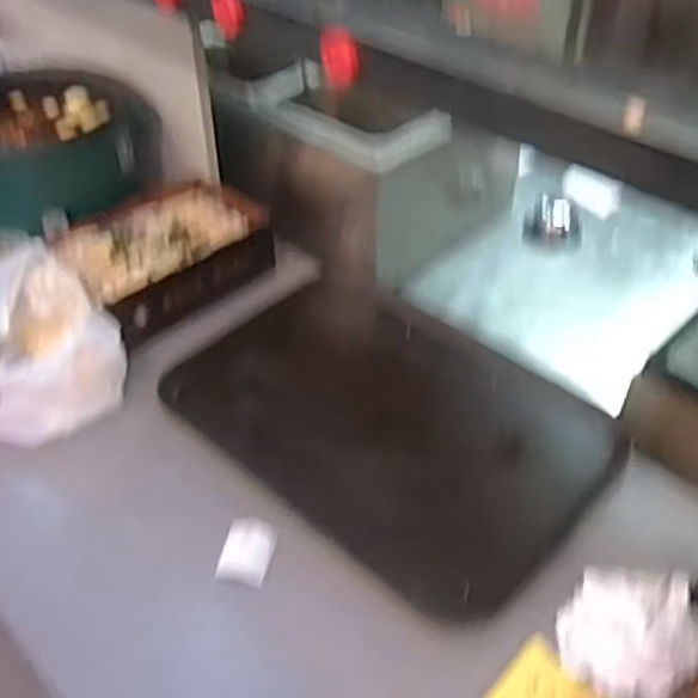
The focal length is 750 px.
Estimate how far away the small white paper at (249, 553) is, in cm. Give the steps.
Edge pixels: (258, 518), (237, 582)
Real span ≈ 6.9 cm
Span in the image = √((258 − 237)² + (582 − 518)²) = 67 px
Distance = focal length × real span ÷ span in the image = 750 × 6.9 ÷ 67 = 77.2 cm
